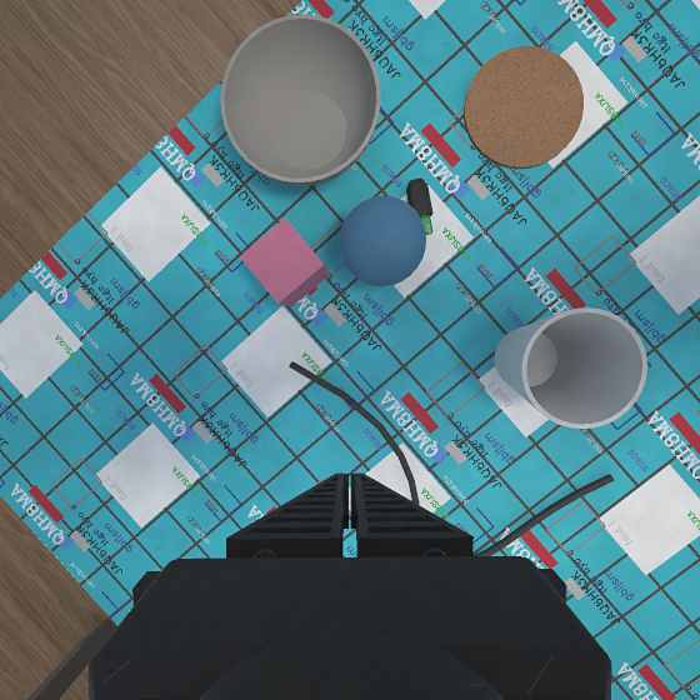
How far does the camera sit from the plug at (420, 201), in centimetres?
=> 28.6
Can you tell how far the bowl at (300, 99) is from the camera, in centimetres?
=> 29.3
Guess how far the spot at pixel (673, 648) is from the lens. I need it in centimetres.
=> 31.0
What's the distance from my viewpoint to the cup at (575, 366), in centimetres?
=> 27.5
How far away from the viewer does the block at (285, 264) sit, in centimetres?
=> 26.1
